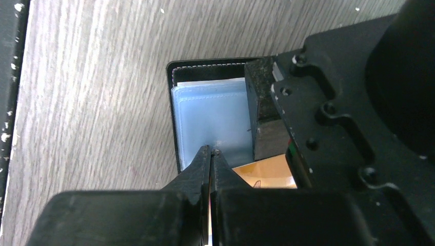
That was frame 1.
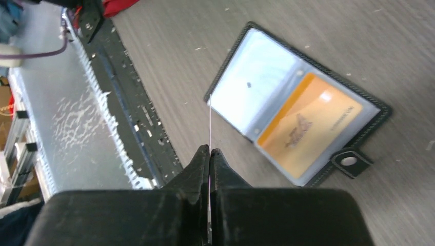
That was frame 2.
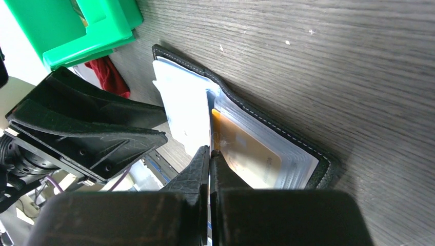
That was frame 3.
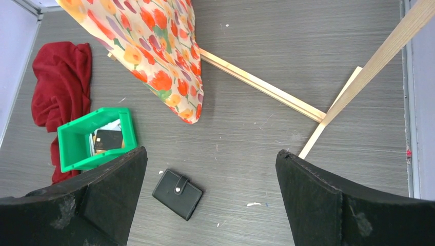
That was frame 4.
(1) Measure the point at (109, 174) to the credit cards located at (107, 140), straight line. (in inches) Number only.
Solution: 20.9
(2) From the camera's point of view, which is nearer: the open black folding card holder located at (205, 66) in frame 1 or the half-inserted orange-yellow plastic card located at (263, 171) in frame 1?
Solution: open black folding card holder
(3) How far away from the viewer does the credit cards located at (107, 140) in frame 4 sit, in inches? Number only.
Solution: 22.7
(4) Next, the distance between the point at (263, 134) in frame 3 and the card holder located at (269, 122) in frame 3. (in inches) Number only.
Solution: 0.3
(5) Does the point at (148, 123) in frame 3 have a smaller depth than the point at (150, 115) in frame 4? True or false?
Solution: true
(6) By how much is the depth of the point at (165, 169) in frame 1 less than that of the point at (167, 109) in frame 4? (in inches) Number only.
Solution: 16.9
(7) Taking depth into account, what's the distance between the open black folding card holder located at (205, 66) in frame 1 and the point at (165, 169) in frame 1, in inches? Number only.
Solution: 2.9
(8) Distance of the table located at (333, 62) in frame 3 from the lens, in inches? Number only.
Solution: 3.3
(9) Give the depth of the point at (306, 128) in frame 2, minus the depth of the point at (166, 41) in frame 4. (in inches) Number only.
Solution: -7.8
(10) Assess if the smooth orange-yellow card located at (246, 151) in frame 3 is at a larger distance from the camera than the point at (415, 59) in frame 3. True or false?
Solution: true
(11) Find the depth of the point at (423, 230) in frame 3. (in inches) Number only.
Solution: 3.5
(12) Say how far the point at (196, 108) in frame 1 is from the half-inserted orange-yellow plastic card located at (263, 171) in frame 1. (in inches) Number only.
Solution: 2.7
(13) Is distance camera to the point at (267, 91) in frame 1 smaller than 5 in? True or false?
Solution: true
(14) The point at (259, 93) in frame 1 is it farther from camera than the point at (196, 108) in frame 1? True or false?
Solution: false
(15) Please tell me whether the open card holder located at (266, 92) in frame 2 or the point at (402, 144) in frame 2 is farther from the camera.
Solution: open card holder located at (266, 92) in frame 2
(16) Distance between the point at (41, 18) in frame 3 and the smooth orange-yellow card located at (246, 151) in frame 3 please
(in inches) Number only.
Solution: 11.3
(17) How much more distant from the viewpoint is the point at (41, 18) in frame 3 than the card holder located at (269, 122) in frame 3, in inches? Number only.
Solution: 5.3
